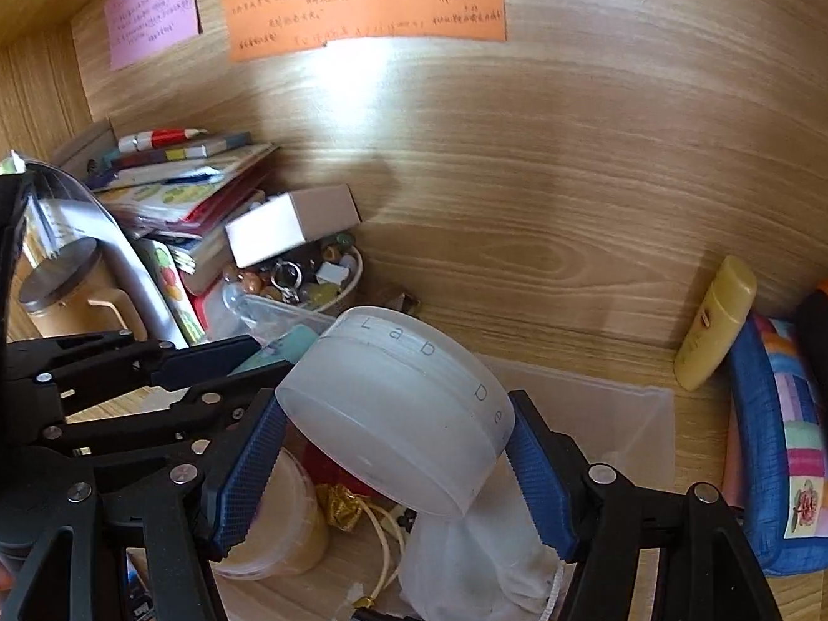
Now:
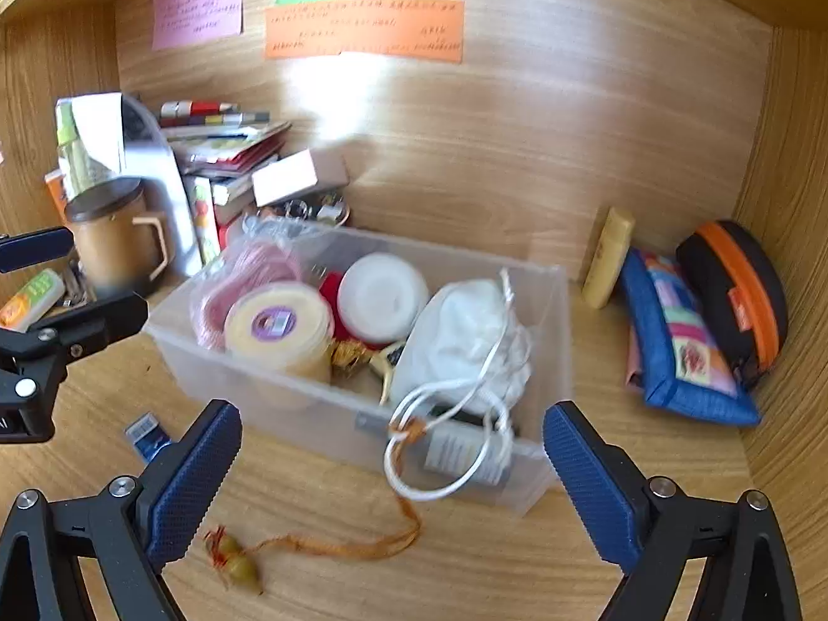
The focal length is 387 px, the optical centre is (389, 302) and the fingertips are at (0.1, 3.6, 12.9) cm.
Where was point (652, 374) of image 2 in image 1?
[757, 535]
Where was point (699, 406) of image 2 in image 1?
[797, 563]
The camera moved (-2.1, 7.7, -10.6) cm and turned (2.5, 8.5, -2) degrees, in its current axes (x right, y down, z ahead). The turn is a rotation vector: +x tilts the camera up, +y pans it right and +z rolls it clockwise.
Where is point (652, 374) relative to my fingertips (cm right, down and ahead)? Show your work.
Same point in image 1: (757, 535)
Lens distortion: too large to triangulate
Estimated depth ~ 22.4 cm
Right of the camera ~ 18.6 cm
Down from the camera ~ 5.1 cm
From the fingertips = (right, down, depth) - fingertips = (18.6, 5.1, 22.4) - (0.1, 3.6, 12.9) = (18.5, 1.5, 9.5) cm
Would closing now pinch that exact spot? no
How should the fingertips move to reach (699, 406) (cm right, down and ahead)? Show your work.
Same point in image 1: (797, 563)
Lens distortion: too large to triangulate
Estimated depth ~ 20.3 cm
Right of the camera ~ 22.3 cm
Down from the camera ~ 7.5 cm
From the fingertips = (right, down, depth) - fingertips = (22.3, 7.5, 20.3) - (0.1, 3.6, 12.9) = (22.2, 3.9, 7.4) cm
Would closing now pinch that exact spot? no
